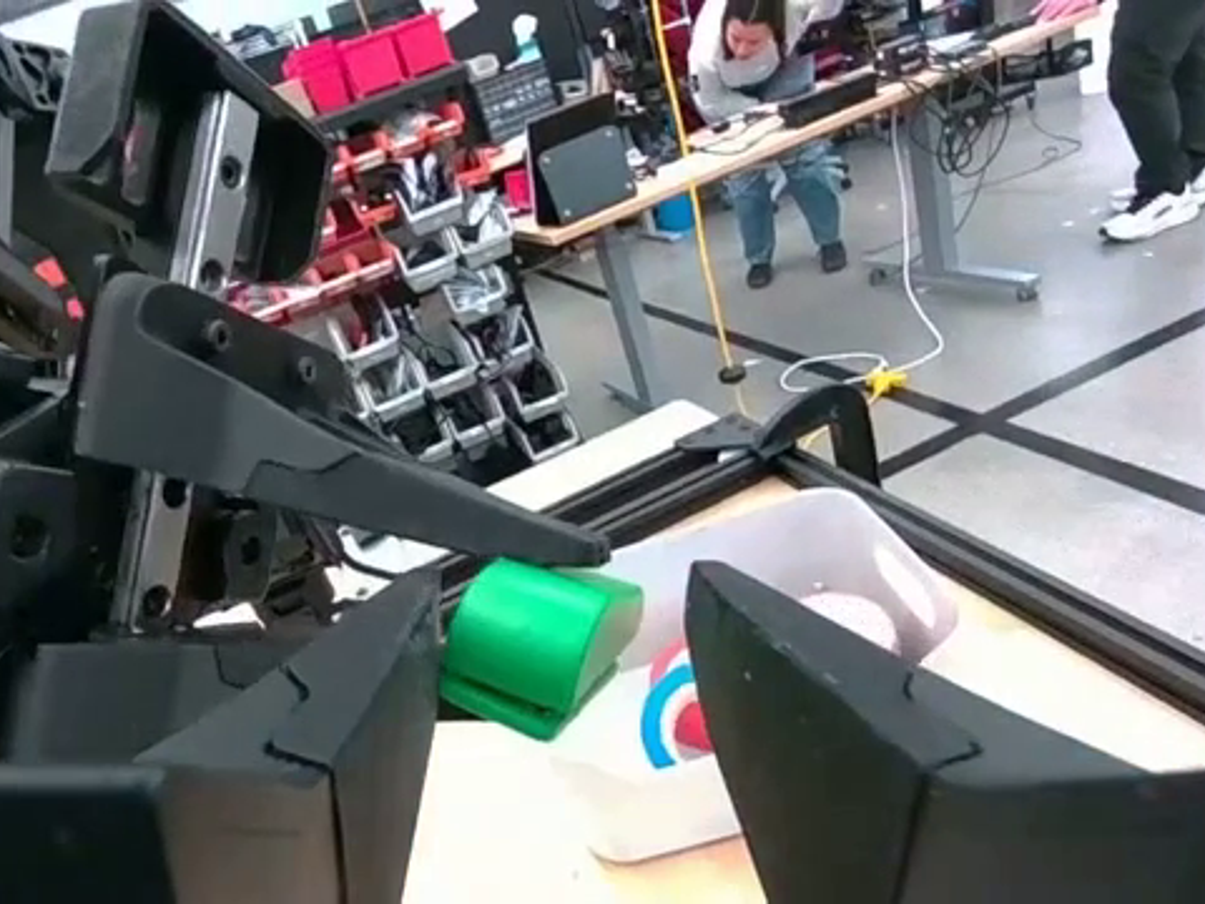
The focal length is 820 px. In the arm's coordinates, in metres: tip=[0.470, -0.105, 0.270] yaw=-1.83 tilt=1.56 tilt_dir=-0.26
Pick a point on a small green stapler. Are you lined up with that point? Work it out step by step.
Small green stapler: at (533, 639)
Where the gripper would land, going straight down: (561, 597)
Gap right in the image ≈ -0.003 m
Gap up in the image ≈ -0.010 m
Image right, in the arm's axes = (cos(yaw), sin(yaw)) = (cos(-1.83), sin(-1.83)) = (-0.256, -0.967)
Image up, in the arm's axes = (-sin(yaw), cos(yaw)) = (0.967, -0.256)
Move = gap right · image right + gap up · image up = -0.003 · (-0.256, -0.967) + (-0.010) · (0.967, -0.256) = (-0.009, 0.005) m
Goal = tip + move = (0.470, -0.105) + (-0.009, 0.005) = (0.461, -0.100) m
Length of the move = √((-0.009)² + 0.005²) = 0.010 m
Lined up (within 0.02 m)? 0.010 < 0.02, so yes
